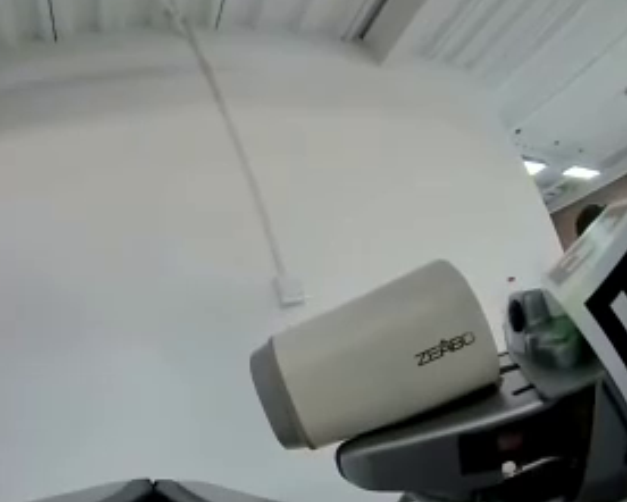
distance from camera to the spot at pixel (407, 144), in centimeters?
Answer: 134.4cm
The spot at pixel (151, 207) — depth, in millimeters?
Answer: 795mm
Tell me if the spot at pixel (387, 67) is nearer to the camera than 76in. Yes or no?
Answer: yes
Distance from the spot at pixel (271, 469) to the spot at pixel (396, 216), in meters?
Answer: 0.823m
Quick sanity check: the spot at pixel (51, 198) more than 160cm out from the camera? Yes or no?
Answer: no
